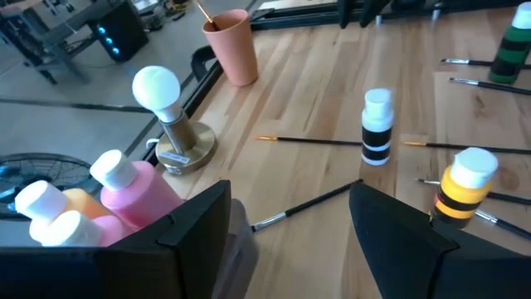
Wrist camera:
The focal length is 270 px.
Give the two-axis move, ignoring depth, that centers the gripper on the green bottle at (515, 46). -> In the plane at right angles to the fingers, the tool must move to align with the green bottle at (515, 46) by 30.5 centimetres to the right and 6.6 centimetres up.
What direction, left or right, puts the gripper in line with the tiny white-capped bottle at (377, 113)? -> To center on the tiny white-capped bottle at (377, 113), the arm must translate right.
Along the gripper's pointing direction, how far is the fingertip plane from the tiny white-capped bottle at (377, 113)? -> The axial distance from the jaws to the tiny white-capped bottle at (377, 113) is 18.2 centimetres.
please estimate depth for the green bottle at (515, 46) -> The distance from the camera to the green bottle at (515, 46) comes out to 33.8 centimetres.
